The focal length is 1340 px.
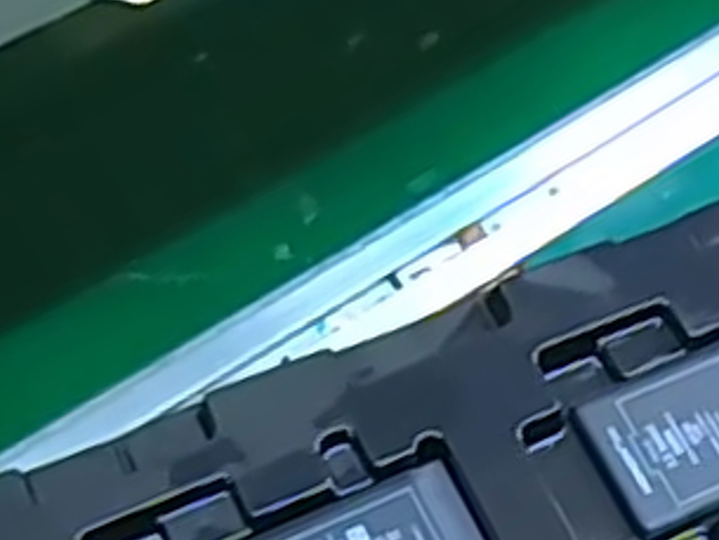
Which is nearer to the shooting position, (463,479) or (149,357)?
(463,479)

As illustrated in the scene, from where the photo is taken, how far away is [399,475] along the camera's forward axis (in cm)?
30.1

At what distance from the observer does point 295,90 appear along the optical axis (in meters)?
0.57

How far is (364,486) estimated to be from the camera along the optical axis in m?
0.30

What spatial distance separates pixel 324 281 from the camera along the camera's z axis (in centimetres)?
50.8

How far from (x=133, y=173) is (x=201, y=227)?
0.117 feet

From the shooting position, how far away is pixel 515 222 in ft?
1.73

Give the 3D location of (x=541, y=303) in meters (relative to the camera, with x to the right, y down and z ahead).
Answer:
(0.044, 0.008, 0.322)

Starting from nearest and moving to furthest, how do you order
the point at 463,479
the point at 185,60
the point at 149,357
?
1. the point at 463,479
2. the point at 149,357
3. the point at 185,60

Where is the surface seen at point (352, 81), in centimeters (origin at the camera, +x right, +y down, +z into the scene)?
(-0.3, -8.1, 57.7)

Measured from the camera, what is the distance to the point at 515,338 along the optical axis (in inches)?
12.45

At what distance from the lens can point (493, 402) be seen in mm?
306

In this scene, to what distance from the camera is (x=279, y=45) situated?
0.57m

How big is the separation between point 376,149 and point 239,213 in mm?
70

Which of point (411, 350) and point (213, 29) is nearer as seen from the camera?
point (411, 350)

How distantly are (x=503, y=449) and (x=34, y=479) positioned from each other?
0.10 metres

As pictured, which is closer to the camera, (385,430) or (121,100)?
(385,430)

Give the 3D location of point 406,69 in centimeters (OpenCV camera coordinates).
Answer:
(2.1, -8.7, 58.5)

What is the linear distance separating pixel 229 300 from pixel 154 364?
0.126 feet

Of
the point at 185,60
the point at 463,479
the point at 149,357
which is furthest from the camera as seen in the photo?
the point at 185,60

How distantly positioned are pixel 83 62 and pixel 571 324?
0.29 metres

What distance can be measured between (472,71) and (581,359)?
29.9 cm

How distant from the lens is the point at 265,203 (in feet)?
1.79
